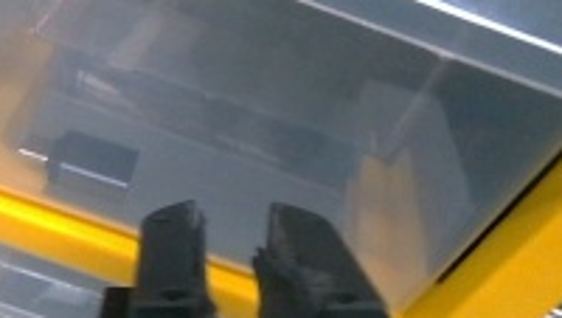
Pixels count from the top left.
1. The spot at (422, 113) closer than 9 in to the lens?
Yes
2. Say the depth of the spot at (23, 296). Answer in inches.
5.3 in
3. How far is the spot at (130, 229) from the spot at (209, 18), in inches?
2.1 in
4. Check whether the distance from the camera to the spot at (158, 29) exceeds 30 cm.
No
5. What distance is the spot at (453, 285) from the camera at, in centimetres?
13.3 cm
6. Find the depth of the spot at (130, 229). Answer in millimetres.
134 mm
